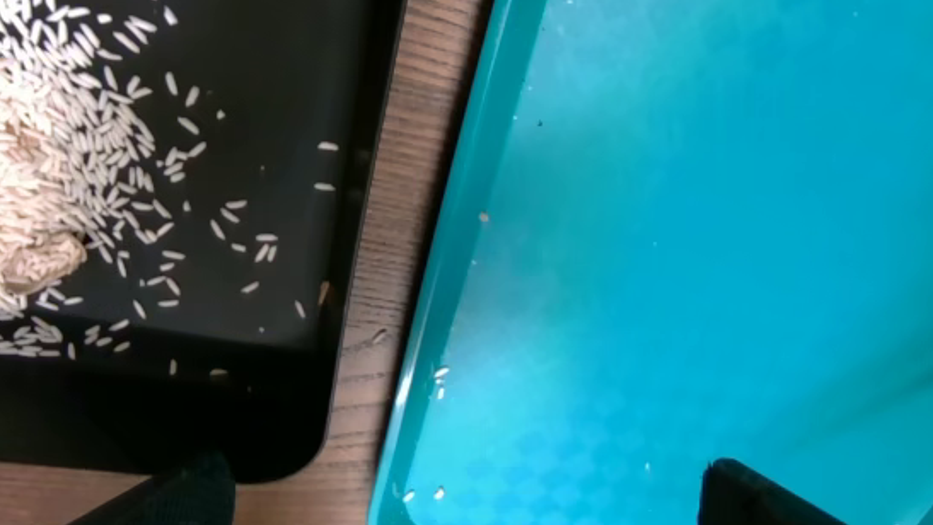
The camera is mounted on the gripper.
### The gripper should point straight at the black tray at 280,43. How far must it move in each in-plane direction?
left: 2.2 inches, then up: 2.5 inches

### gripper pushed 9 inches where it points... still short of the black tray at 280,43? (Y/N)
N

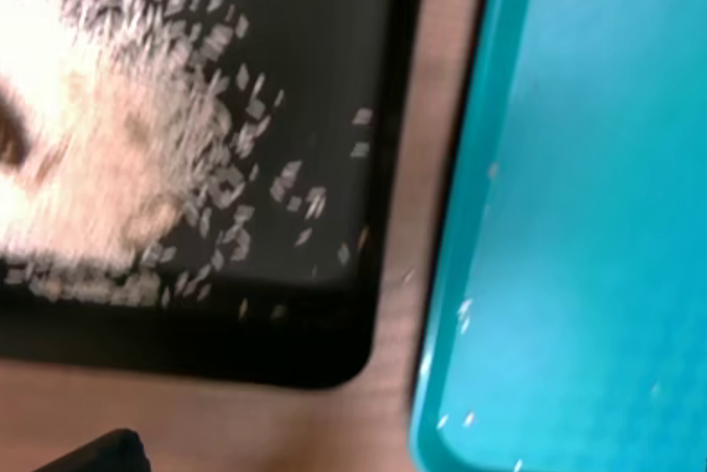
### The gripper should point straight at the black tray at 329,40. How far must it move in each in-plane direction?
left: 1.5 inches, then up: 1.9 inches

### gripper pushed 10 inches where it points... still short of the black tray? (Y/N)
N

